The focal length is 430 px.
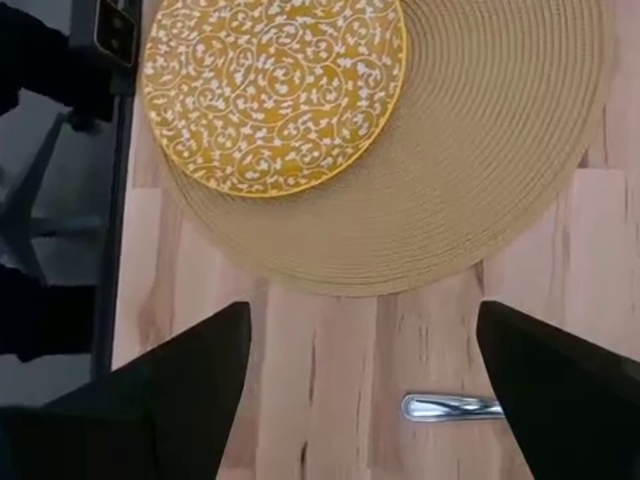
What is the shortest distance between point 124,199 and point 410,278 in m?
0.26

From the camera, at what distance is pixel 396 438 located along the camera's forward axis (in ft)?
1.05

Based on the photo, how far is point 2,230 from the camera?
40.6 centimetres

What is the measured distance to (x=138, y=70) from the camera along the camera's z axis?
387 mm

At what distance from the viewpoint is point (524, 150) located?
0.31m

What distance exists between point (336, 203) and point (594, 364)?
0.911 ft

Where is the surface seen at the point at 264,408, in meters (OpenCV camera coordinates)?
(-0.045, 0.136, 0.347)

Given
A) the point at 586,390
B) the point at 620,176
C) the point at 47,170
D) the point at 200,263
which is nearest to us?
the point at 586,390

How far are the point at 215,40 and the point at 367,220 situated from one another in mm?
200

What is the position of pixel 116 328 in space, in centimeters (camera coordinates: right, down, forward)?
(-17.9, 7.8, 37.9)

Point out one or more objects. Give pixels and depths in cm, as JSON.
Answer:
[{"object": "silver utensil handle", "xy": [451, 408], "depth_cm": 31.2}, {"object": "mat", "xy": [467, 174], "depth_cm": 32.1}]

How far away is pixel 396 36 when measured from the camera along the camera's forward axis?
1.054ft

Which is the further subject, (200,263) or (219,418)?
(200,263)

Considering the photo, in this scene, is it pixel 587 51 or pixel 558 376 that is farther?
pixel 587 51

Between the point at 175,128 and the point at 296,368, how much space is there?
221 millimetres

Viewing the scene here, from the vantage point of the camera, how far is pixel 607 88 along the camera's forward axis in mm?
304

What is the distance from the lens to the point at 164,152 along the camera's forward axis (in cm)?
38.0

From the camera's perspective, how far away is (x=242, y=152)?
1.154 ft
